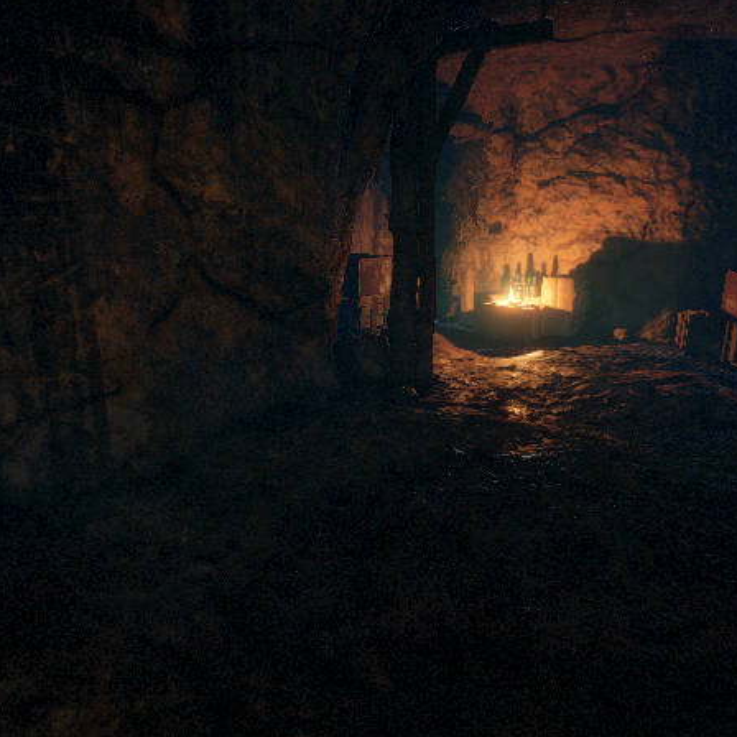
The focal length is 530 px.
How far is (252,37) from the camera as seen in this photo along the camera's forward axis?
4843 mm

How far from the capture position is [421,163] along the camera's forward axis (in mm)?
6388

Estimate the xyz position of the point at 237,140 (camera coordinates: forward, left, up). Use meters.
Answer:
(4.95, 1.27, 2.20)

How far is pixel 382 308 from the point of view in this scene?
1024 centimetres

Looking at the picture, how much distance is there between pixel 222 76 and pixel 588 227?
768cm

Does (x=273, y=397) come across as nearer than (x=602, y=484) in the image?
No

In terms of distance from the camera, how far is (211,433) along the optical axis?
519 cm

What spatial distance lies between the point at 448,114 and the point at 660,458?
4417 millimetres

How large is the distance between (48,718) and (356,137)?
5967mm

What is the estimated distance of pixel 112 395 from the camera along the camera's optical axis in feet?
13.7

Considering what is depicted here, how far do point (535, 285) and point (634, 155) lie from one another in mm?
2624

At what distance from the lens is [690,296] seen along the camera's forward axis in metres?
9.24

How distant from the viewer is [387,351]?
7.29 metres

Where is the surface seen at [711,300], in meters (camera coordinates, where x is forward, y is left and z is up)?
(9.25, -5.53, 1.12)

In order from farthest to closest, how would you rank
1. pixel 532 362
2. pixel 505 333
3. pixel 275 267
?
pixel 505 333
pixel 532 362
pixel 275 267

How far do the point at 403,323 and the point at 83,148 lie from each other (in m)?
4.19

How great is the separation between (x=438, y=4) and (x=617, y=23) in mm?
2784

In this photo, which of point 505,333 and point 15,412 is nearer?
point 15,412

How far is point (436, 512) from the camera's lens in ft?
13.2

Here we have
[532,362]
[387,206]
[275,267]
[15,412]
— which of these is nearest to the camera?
[15,412]

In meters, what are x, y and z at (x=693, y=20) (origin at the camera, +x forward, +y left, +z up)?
(7.12, -4.09, 4.43)

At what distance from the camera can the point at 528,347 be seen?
31.6 ft

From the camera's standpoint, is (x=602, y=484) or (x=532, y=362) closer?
(x=602, y=484)
